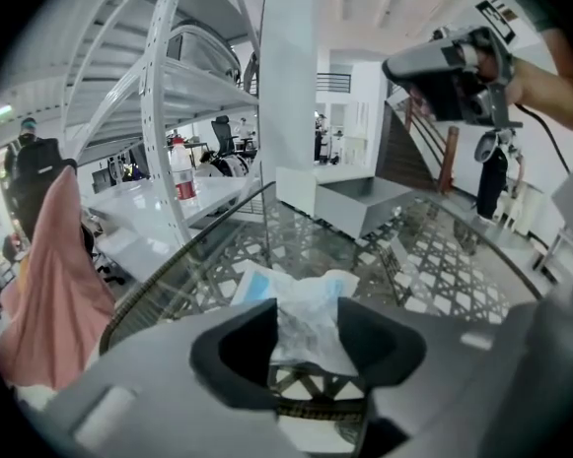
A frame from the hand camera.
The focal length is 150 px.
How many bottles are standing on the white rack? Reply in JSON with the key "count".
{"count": 1}
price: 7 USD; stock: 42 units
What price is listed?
7 USD
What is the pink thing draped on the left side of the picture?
A piece of pink cloth
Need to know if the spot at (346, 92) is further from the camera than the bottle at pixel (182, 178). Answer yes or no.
yes
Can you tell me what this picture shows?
A gripper holds a crumpled white and light-blue item over a glass-topped table with a patterned base, in a bright room with a white shelving rack, a staircase and people in the background.
